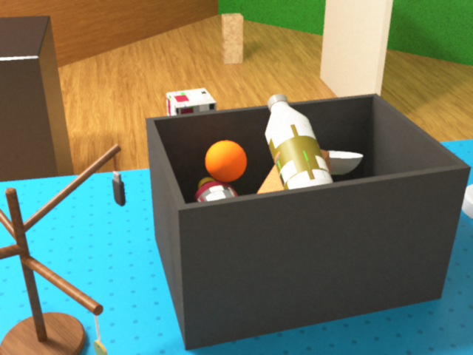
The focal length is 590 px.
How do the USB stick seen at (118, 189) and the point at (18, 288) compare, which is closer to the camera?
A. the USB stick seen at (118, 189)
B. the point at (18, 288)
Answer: A. the USB stick seen at (118, 189)
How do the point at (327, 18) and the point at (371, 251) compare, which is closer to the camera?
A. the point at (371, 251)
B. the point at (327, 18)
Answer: A. the point at (371, 251)
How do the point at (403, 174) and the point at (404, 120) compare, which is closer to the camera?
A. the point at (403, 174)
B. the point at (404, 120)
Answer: A. the point at (403, 174)
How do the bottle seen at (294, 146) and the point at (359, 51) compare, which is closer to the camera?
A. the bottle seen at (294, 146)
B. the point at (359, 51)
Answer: A. the bottle seen at (294, 146)
